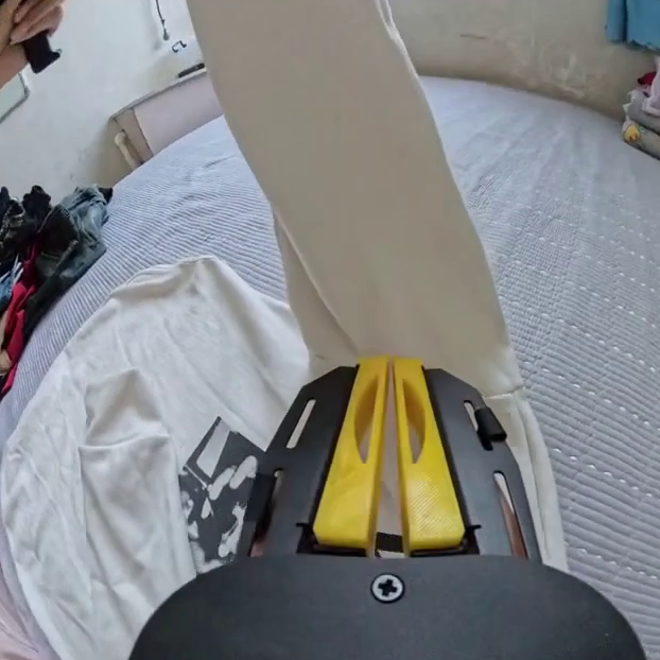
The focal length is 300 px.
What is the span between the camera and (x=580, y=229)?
300 millimetres

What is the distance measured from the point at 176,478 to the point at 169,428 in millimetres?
57

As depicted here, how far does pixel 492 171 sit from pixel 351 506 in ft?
1.778

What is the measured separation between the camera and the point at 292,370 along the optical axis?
0.273m

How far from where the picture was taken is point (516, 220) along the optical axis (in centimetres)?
33.0

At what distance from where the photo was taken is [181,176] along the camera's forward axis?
0.688 m

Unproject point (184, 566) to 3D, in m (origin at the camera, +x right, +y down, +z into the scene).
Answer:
(-0.132, 0.185, 0.186)

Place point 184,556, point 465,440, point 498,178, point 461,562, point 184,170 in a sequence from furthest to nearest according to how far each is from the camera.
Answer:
point 184,170
point 498,178
point 184,556
point 465,440
point 461,562

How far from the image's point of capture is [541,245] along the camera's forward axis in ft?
0.975

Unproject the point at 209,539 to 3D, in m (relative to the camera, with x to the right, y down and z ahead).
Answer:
(-0.105, 0.160, 0.195)

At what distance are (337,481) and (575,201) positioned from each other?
1.714ft

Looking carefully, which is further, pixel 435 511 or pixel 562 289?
pixel 562 289

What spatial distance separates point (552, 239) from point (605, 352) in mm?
173

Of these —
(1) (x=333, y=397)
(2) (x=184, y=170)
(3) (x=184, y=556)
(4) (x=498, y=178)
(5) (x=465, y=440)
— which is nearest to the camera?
(5) (x=465, y=440)

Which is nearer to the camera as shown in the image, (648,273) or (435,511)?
(435,511)

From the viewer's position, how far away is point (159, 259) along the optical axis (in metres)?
0.455

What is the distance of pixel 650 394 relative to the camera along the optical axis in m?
0.162

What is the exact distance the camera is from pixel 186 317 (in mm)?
351

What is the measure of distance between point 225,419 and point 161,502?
0.094 m

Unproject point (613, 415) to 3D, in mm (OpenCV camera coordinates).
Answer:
(236, 69, 167)

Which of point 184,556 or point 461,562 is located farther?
point 184,556

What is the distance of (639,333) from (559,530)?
8.88 inches

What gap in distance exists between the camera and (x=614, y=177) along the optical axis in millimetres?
367
